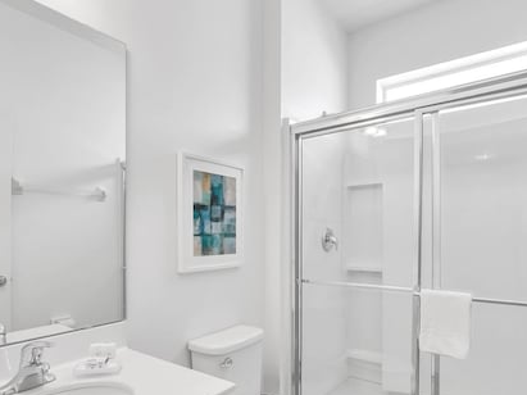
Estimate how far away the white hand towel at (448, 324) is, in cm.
158.6
